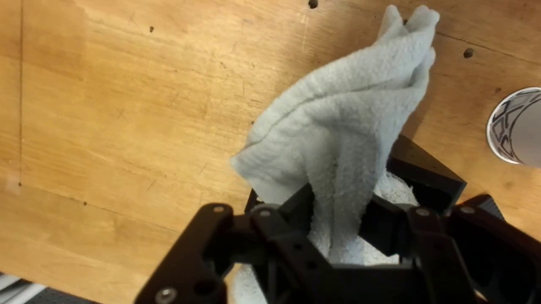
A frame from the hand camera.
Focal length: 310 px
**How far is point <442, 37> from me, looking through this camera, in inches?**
Close to 11.8 in.

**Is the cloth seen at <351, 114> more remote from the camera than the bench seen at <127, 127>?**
no

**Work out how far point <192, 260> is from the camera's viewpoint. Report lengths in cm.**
Depth: 9.5 cm.

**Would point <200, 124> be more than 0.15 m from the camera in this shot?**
yes

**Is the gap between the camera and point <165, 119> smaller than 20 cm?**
no

